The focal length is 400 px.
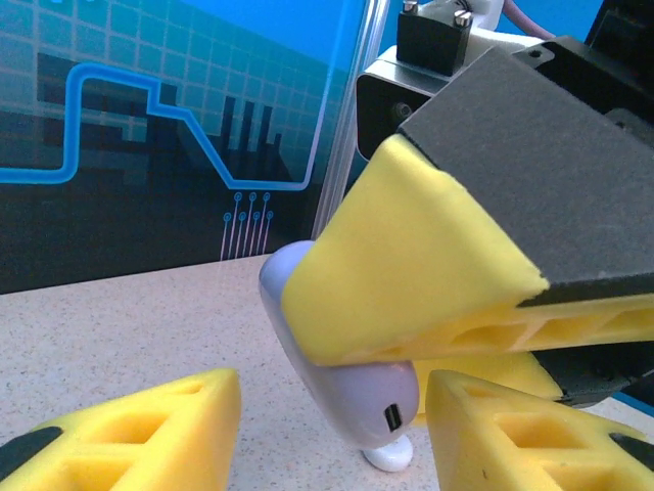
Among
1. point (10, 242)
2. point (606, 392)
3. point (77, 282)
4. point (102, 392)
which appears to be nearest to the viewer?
point (606, 392)

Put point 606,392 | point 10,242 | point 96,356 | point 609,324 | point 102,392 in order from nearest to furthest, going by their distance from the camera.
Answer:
1. point 609,324
2. point 606,392
3. point 102,392
4. point 96,356
5. point 10,242

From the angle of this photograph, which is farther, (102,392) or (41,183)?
(41,183)

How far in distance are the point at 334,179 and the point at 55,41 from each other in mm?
578

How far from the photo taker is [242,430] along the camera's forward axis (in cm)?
37.4

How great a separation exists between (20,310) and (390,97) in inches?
20.43

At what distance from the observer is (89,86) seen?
0.49 metres

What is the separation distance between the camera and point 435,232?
5.6 cm

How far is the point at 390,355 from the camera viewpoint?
0.07m

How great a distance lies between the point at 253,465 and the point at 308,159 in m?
0.64

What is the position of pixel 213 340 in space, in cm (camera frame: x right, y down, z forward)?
(-14.4, 12.1, 50.4)

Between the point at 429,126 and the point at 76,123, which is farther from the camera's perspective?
the point at 76,123

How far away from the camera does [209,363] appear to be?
0.46 meters

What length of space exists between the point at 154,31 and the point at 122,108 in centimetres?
11.4

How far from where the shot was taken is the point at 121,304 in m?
0.53

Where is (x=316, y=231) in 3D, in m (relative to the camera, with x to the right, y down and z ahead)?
(-0.025, -0.032, 0.954)

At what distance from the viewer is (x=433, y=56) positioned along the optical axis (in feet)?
0.45

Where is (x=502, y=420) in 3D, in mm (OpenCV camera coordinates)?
(31, 31, 70)

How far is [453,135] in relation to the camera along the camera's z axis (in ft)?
0.21

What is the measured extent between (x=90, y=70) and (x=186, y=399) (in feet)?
1.82

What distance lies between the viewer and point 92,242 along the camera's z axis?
0.56 m

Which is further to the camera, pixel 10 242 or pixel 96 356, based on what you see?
pixel 10 242

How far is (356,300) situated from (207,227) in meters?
0.69
